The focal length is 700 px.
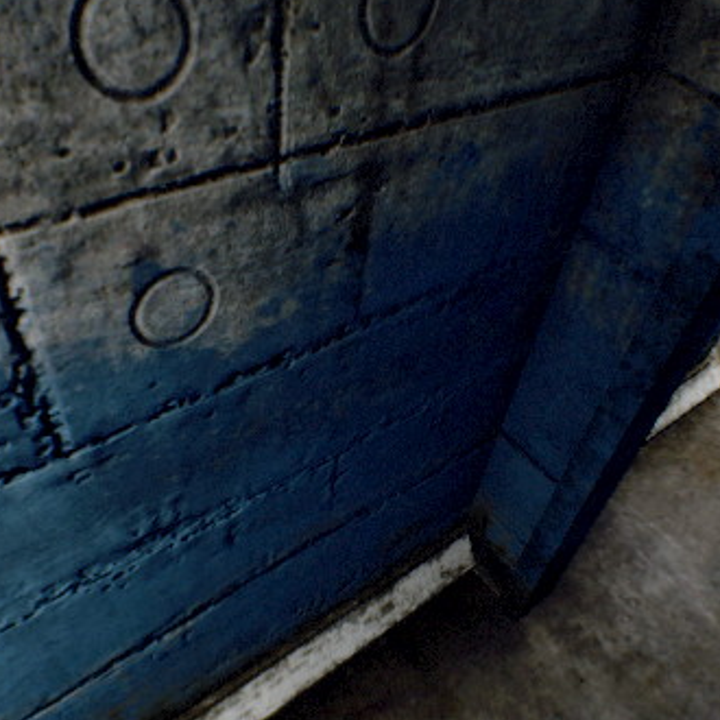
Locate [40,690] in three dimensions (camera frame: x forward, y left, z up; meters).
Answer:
(1.24, 0.58, -0.60)

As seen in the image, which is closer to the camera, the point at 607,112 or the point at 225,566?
the point at 607,112

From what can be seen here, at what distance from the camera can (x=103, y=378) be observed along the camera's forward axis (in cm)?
91

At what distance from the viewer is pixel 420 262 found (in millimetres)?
1197

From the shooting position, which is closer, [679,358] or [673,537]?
[679,358]

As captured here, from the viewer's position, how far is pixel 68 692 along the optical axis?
130 cm

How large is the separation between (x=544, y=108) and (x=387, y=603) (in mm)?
1475

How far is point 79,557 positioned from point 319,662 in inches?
41.9

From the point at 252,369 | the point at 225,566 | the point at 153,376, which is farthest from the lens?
the point at 225,566

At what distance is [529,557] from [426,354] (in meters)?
0.89

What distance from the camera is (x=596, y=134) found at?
1.31 metres

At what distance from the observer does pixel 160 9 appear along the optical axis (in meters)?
0.69

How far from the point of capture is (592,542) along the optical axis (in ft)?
7.93

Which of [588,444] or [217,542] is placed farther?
[588,444]

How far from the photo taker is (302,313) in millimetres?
1079

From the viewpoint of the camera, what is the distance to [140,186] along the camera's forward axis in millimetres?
784

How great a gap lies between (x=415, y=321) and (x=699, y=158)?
1.86 ft

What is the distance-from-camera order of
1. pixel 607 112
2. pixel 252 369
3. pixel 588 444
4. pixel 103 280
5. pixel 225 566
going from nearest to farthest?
pixel 103 280 < pixel 252 369 < pixel 607 112 < pixel 225 566 < pixel 588 444

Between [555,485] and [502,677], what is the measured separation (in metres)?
0.67

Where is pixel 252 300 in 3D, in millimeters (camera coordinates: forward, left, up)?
(994, 149, 78)

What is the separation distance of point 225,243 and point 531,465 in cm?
123

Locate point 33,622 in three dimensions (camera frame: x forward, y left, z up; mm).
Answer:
(1111, 523, -428)

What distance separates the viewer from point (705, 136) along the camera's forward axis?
1.21 meters
